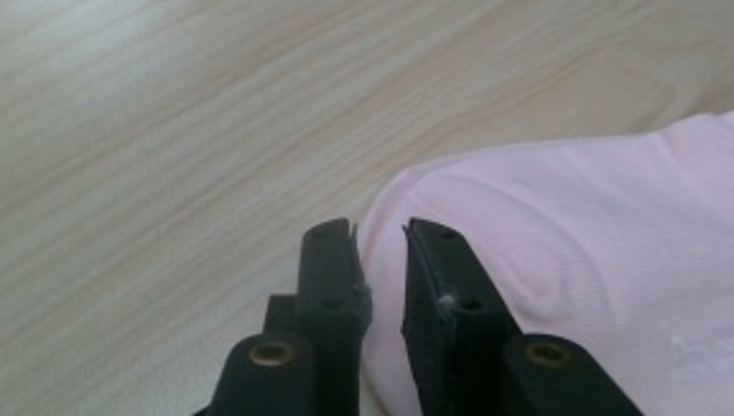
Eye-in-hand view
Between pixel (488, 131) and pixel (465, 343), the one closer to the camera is pixel (465, 343).
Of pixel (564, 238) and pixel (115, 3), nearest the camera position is pixel (564, 238).
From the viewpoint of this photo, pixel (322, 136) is 15.2cm away.
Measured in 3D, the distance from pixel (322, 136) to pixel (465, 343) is 8.9cm.
